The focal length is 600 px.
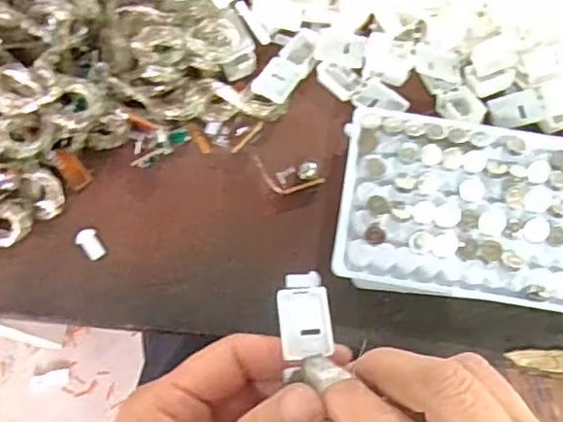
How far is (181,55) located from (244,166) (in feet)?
0.23

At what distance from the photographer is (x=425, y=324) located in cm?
31.1

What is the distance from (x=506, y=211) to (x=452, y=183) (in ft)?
0.10

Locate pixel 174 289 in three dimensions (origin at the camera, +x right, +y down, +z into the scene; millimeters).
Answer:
(-56, 41, 317)

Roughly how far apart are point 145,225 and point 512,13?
242 millimetres

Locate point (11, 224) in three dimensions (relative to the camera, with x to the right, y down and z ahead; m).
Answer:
(-0.140, 0.007, 0.317)

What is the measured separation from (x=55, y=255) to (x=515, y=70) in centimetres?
27.7

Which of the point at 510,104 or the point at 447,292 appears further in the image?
the point at 510,104

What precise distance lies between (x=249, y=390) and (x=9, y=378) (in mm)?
896

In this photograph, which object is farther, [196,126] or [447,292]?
[196,126]

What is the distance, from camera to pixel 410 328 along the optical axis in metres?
0.31

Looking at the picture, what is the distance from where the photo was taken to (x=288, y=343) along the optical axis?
234 millimetres

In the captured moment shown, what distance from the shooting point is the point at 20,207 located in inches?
12.68

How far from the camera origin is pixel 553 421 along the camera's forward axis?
0.86 meters

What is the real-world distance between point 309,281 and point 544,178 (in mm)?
135

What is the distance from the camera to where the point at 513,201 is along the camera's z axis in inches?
12.26

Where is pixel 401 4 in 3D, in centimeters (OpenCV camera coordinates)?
(7.1, -12.3, 35.5)

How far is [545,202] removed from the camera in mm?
310

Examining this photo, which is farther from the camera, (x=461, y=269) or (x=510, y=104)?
(x=510, y=104)

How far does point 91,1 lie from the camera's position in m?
0.32

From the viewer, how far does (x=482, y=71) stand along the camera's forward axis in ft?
1.14
